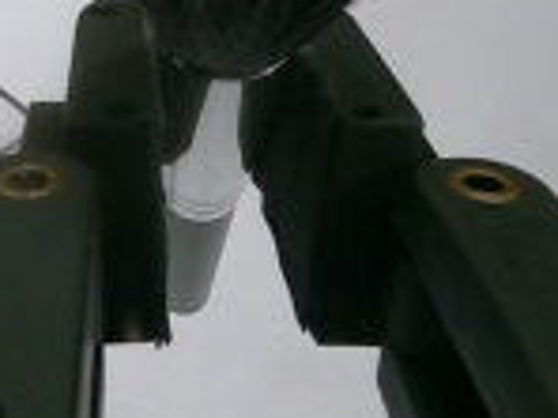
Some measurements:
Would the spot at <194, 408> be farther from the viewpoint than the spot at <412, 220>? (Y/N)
Y.
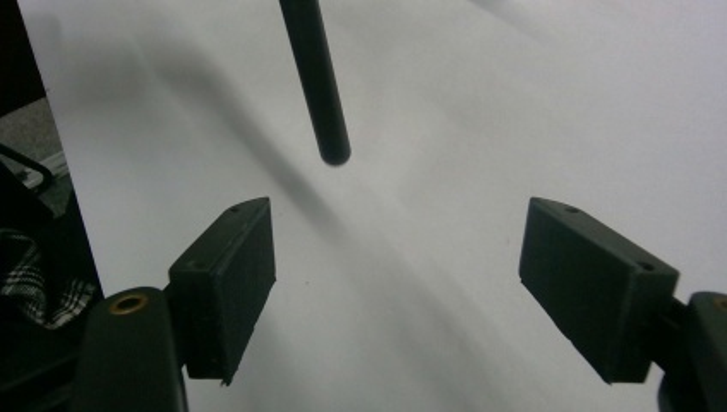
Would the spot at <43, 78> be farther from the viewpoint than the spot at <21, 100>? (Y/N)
N.
